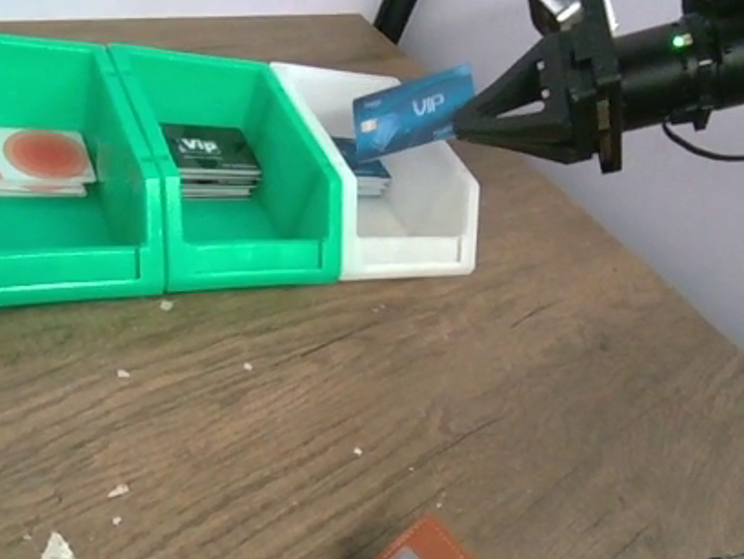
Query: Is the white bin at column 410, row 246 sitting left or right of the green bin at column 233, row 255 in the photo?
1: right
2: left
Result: 1
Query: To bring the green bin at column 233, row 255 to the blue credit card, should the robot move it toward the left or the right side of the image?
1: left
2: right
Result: 2
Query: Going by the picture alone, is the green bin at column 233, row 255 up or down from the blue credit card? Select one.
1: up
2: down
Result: 2
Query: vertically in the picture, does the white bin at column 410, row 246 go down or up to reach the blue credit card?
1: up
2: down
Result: 1
